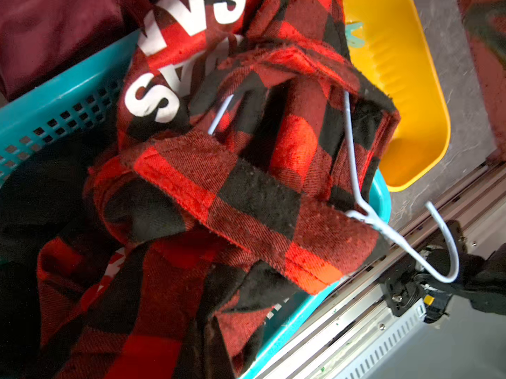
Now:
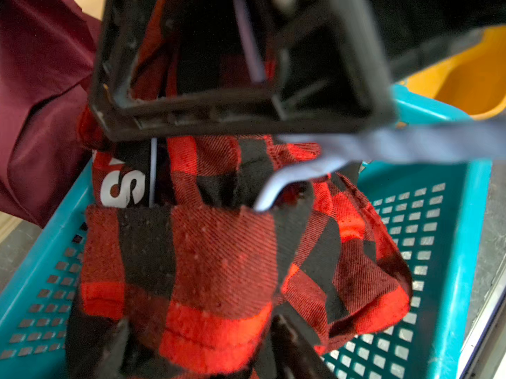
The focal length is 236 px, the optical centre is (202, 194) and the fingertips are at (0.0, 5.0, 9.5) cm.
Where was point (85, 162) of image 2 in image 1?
[90, 52]
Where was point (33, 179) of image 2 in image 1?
[23, 44]
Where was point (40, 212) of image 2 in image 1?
[18, 84]
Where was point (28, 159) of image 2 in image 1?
[26, 19]
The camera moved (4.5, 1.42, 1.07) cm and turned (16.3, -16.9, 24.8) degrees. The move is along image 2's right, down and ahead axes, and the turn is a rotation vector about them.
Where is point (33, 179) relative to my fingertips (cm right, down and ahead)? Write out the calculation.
In image 1: (23, 44)
Lens distortion: small
Without the rotation = (23, 44) rotated by (-16.3, 16.9, -24.8) degrees = (101, 193)
Parallax in x = 101 - 33 = 68 px
Pixels from centre = 101 - 202 = -101 px
Depth = (focal length * move right - pixels from centre * move ahead) / parallax = (236 * 4.5 - (-101) * 1.07) / 68 = (1062 - (-108.07)) / 68 = 1170.07 / 68 = 17.2 cm
Right of the camera = (x - centre x) * depth / focal length = (33 - 202) * 17.2 / 236 = -12.3 cm
Down from the camera = (y - centre y) * depth / focal length = (179 - 194) * 17.2 / 236 = -1.1 cm
Offset = (right, down, depth) - fingertips = (-12.3, -1.1, 17.2) - (0.0, 5.0, 9.5) = (-12.3, -6.1, 7.7) cm
Between the fingers? no
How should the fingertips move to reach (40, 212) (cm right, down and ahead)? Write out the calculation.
In image 1: (18, 84)
Lens distortion: small
Without the rotation = (18, 84) rotated by (-16.3, 16.9, -24.8) degrees = (105, 223)
Parallax in x = 105 - 40 = 65 px
Pixels from centre = 105 - 202 = -97 px
Depth = (focal length * move right - pixels from centre * move ahead) / parallax = (236 * 4.5 - (-97) * 1.07) / 65 = (1062 - (-103.79)) / 65 = 1165.79 / 65 = 17.9 cm
Right of the camera = (x - centre x) * depth / focal length = (40 - 202) * 17.9 / 236 = -12.3 cm
Down from the camera = (y - centre y) * depth / focal length = (212 - 194) * 17.9 / 236 = 1.4 cm
Offset = (right, down, depth) - fingertips = (-12.3, 1.4, 17.9) - (0.0, 5.0, 9.5) = (-12.3, -3.6, 8.4) cm
Between the fingers? no
